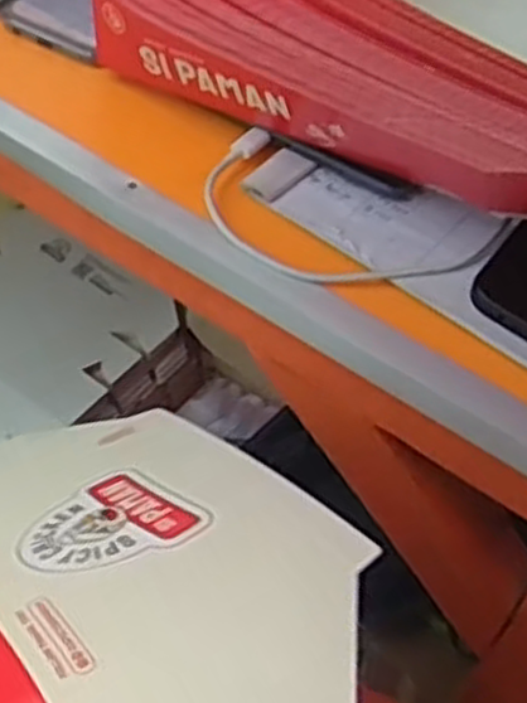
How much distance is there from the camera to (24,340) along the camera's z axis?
3.520 ft

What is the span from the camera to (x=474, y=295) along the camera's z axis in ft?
1.37

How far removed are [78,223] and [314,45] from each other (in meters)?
0.17

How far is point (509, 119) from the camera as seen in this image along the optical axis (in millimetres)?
363

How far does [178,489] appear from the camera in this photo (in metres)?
0.38

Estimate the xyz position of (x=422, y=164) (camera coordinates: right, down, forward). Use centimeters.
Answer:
(7.1, -8.4, 41.5)

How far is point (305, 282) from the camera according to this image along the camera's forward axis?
42.8 cm

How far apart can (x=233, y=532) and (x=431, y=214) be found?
0.631 feet

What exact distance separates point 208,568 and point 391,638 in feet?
2.16

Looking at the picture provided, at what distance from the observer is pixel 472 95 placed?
36.6 cm

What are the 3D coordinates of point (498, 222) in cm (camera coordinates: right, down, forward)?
(11.2, -6.2, 44.8)

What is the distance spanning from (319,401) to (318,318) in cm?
5.9

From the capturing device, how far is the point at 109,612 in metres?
0.32

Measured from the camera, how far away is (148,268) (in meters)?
0.48

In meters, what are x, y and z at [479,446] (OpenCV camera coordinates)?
(0.091, 0.039, 0.408)

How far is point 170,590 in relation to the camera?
32.6cm

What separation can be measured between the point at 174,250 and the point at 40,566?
0.555ft
